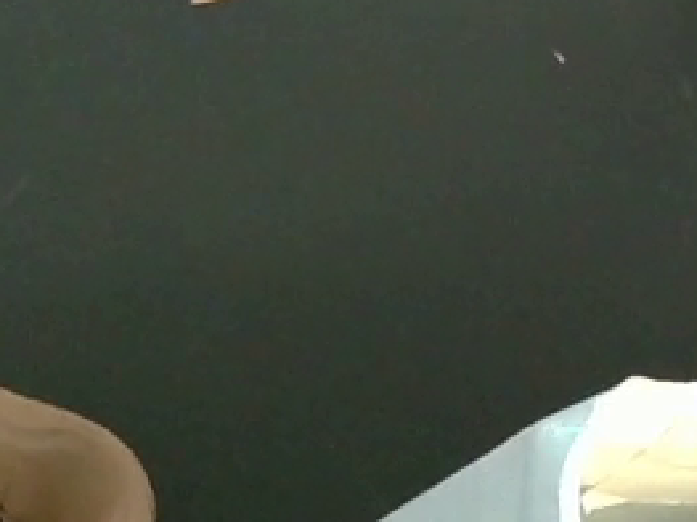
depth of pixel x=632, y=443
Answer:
21.9cm.
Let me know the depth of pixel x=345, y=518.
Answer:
44.7cm.
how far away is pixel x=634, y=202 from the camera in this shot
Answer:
61.9cm.
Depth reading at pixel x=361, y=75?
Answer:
61.8cm.
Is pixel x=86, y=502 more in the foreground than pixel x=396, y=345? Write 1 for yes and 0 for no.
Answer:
1
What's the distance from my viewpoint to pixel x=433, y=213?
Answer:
56.7cm.
